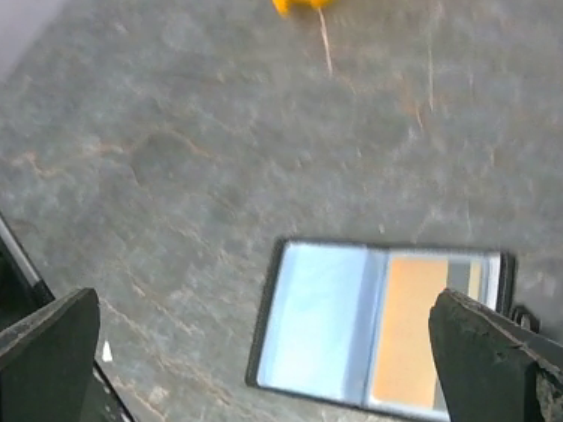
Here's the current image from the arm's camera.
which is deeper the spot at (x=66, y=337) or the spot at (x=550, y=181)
the spot at (x=550, y=181)
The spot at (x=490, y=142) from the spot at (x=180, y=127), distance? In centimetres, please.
26.2 cm
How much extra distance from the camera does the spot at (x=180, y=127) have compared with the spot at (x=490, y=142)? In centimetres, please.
14.1 cm
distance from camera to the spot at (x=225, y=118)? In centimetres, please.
49.1 cm
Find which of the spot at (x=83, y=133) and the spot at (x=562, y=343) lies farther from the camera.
the spot at (x=83, y=133)
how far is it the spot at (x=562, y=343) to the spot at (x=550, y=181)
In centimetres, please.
9.5 cm
